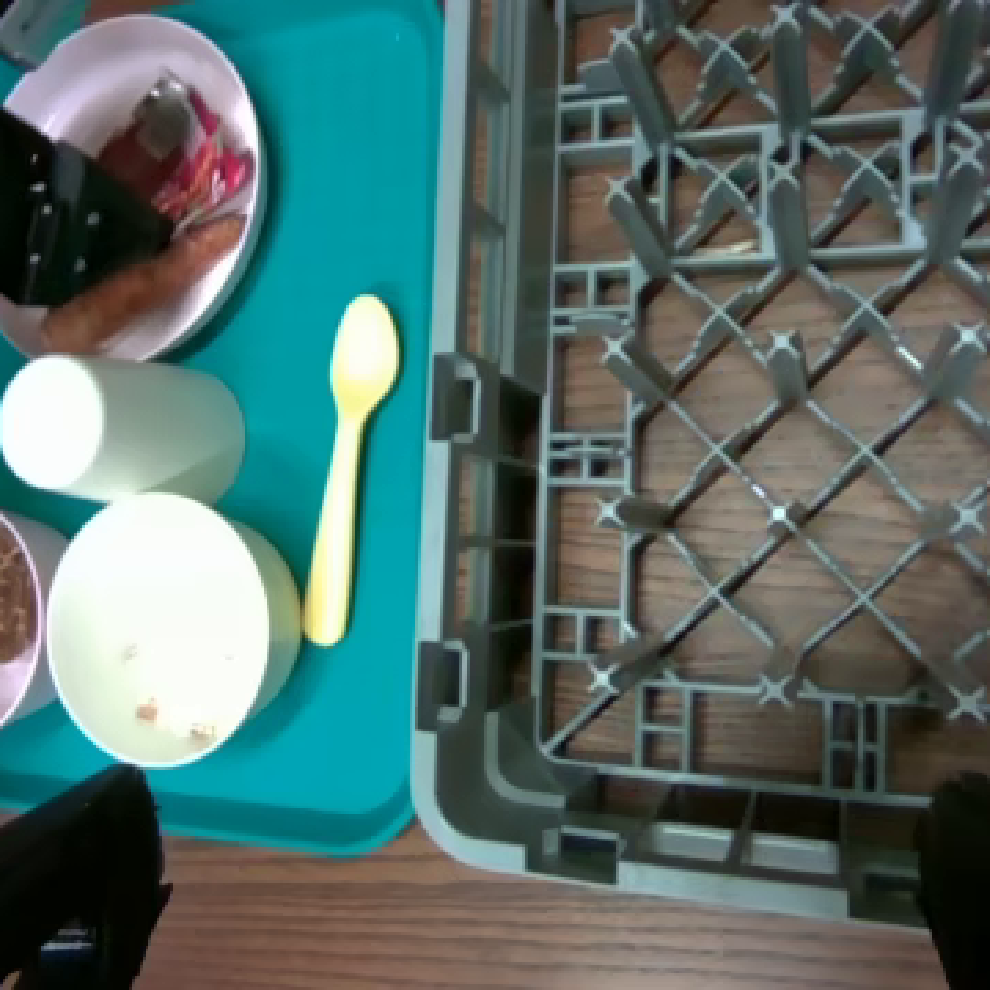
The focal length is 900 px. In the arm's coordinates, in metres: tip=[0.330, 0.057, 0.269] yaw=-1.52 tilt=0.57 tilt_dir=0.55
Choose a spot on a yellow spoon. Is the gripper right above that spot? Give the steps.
Yellow spoon: at (367, 347)
Where the gripper would land: (744, 625)
Gap right in the image ≈ -0.167 m
Gap up in the image ≈ 0.121 m
Image right, in the arm's axes = (cos(yaw), sin(yaw)) = (cos(-1.52), sin(-1.52)) = (0.051, -0.999)
Image up, in the arm's axes = (-sin(yaw), cos(yaw)) = (0.999, 0.051)
Move = gap right * image right + gap up * image up = -0.167 * (0.051, -0.999) + 0.121 * (0.999, 0.051) = (0.112, 0.173) m
New position = tip + move = (0.330, 0.057) + (0.112, 0.173) = (0.442, 0.230) m
Length of the move = sqrt(0.112^2 + 0.173^2) = 0.206 m
Lined up (within 0.02 m)? 0.206 >= 0.02, so no
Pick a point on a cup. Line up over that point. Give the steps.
Cup: at (116, 427)
Where the gripper would land: (744, 625)
Gap right in the image ≈ -0.246 m
Gap up in the image ≈ 0.079 m
Image right, in the arm's axes = (cos(yaw), sin(yaw)) = (cos(-1.52), sin(-1.52)) = (0.051, -0.999)
Image up, in the arm's axes = (-sin(yaw), cos(yaw)) = (0.999, 0.051)
Move = gap right * image right + gap up * image up = -0.246 * (0.051, -0.999) + 0.079 * (0.999, 0.051) = (0.066, 0.250) m
New position = tip + move = (0.330, 0.057) + (0.066, 0.250) = (0.396, 0.307) m
Length of the move = sqrt(0.066^2 + 0.250^2) = 0.259 m
Lined up already (within 0.02 m)? 0.259 >= 0.02, so no
